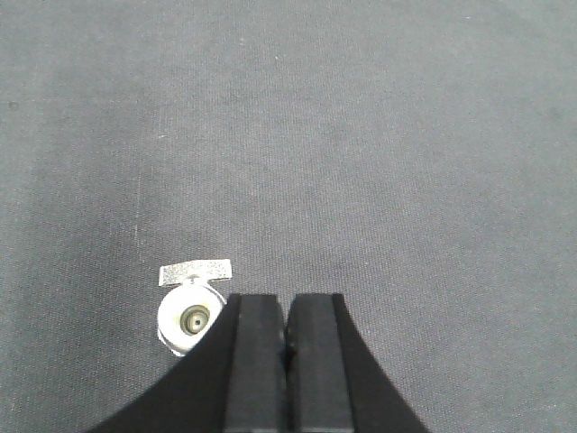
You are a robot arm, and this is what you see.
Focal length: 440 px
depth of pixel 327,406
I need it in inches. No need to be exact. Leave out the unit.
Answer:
3
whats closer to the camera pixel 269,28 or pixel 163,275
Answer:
pixel 163,275
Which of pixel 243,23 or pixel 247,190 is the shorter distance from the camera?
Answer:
pixel 247,190
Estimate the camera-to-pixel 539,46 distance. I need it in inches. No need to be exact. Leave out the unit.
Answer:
20
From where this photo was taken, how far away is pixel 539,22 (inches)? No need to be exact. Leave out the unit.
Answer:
20
